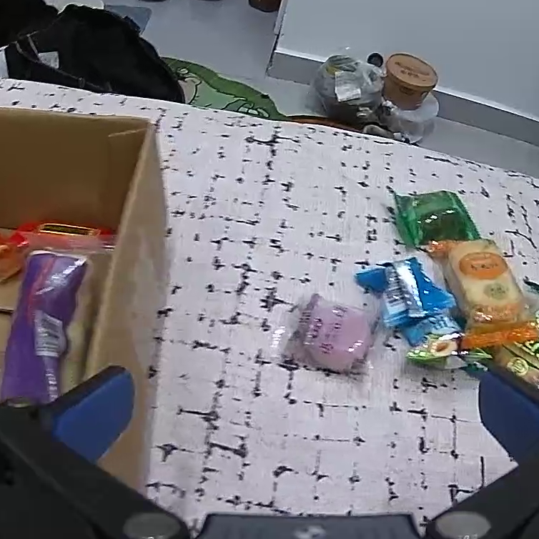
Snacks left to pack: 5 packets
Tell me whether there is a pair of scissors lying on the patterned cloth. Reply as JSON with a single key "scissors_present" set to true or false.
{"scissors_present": false}
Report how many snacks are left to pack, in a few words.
5 packets
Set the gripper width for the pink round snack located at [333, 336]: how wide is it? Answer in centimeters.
5.0 cm.
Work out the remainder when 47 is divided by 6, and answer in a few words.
The remainder is 5
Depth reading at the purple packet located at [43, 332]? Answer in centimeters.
22.8 cm.
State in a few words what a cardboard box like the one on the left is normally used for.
Storing or carrying things
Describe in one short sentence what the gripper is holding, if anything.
The gripper is not holding anything.
